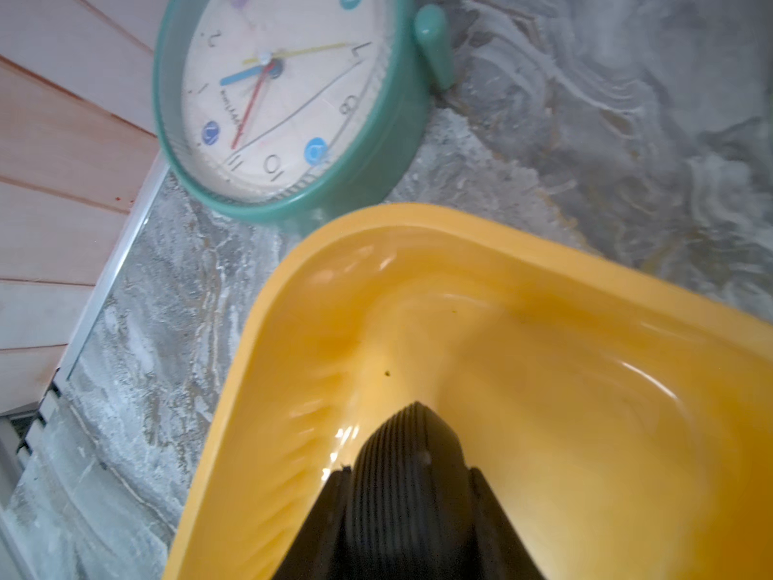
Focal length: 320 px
Which way and how far, on each of its three axes, should the hand travel to reach the teal alarm clock, in inches? Number only. Positive means right and up and forward.
(-1.8, +3.7, +3.5)
